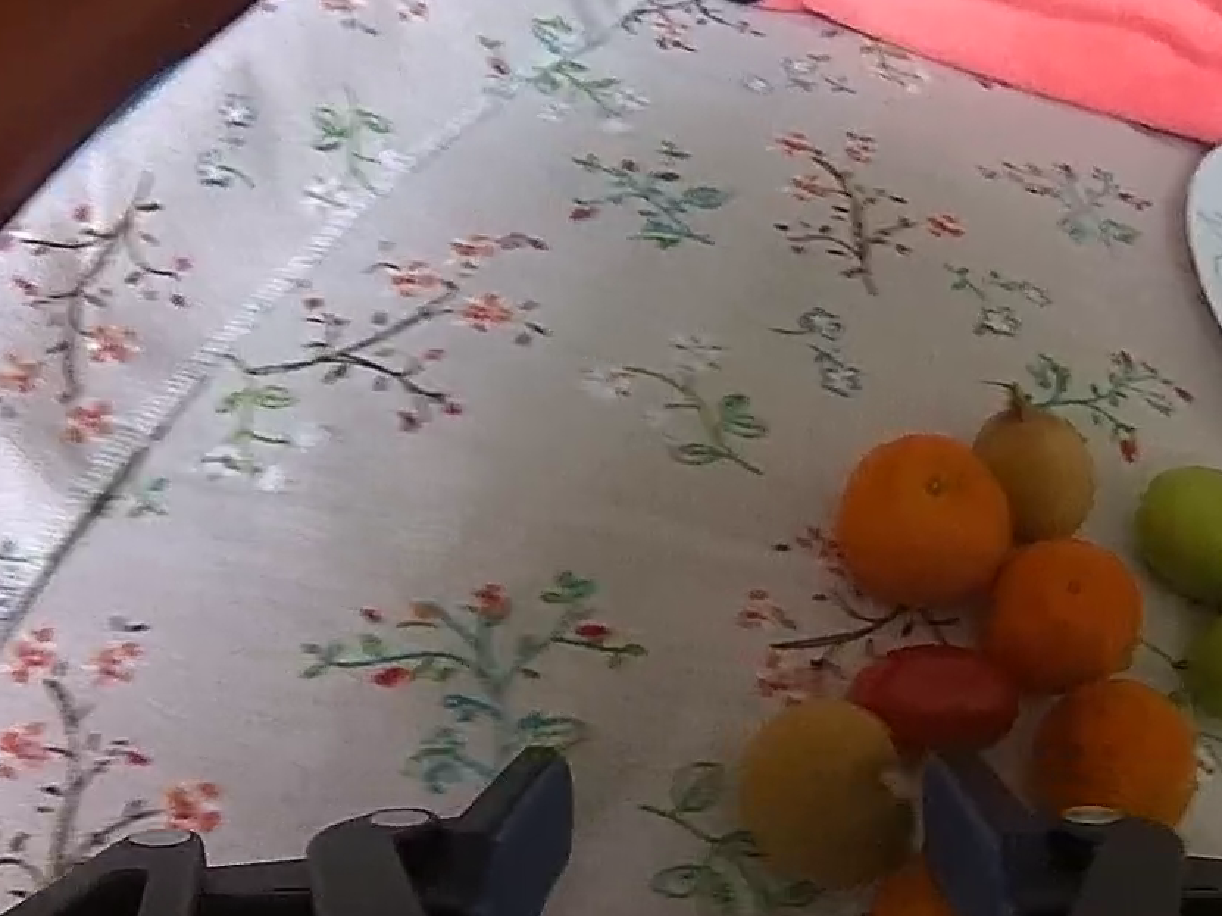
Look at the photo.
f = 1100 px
[request] Looking from the bottom of the picture upward, is the red cherry tomato near (930, 693) seen earlier than the pale yellow fruit near (1035, 453)?
[reply] yes
[request] If the arm reached for the image centre instead of the pale yellow fruit near (1035, 453), which way would it be off from the pale yellow fruit near (1035, 453), right or left?
[reply] left
